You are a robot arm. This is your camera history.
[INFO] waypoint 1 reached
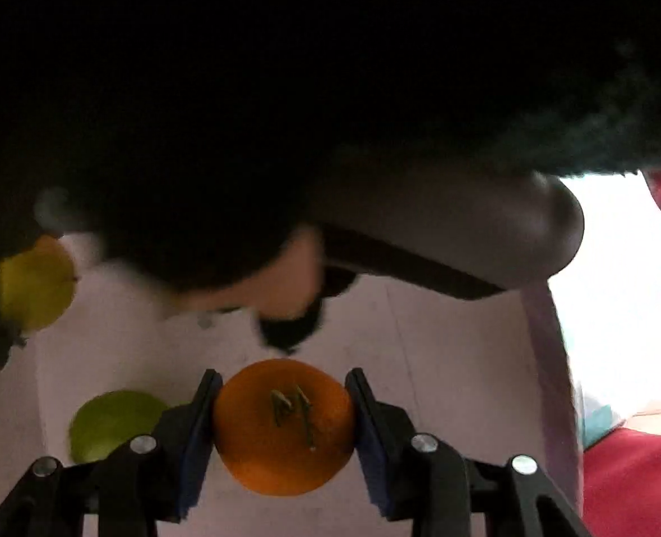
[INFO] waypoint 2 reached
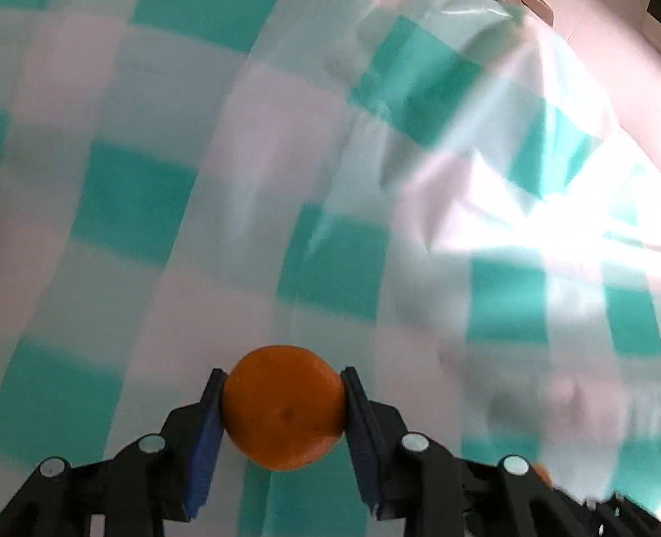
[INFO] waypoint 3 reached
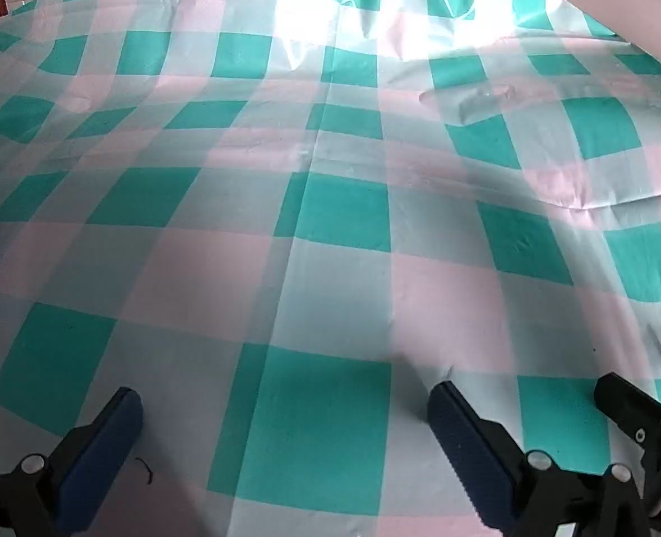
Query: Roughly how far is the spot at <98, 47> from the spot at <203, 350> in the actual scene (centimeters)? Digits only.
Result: 38.9
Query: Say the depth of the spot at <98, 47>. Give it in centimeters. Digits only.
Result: 26.9
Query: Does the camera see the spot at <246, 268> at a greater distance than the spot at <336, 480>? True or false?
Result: true
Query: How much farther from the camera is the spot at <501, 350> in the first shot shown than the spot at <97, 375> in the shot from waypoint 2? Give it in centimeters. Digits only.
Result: 10.7
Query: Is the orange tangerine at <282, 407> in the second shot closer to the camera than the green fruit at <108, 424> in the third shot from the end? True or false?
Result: true
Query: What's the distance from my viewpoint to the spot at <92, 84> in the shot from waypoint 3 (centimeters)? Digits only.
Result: 27.6
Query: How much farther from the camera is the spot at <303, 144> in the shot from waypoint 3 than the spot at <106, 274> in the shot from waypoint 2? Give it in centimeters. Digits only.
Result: 8.5
